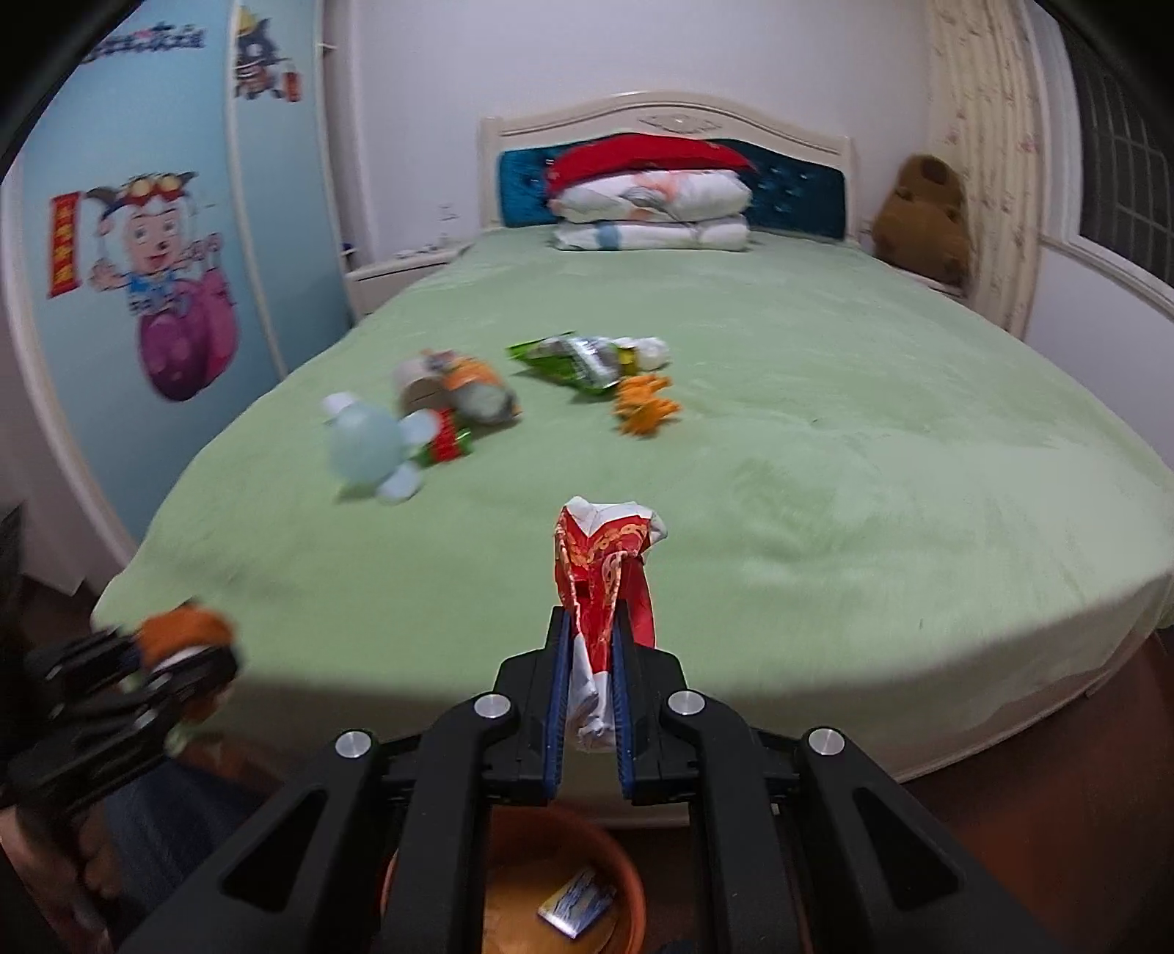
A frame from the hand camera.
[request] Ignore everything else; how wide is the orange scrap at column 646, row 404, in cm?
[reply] 4.5
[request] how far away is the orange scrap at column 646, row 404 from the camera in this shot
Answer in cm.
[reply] 35.4
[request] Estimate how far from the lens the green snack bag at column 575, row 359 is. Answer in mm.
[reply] 429
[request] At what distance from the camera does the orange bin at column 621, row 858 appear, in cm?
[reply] 30.9
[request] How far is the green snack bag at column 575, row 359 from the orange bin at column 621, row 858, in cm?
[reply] 47.0
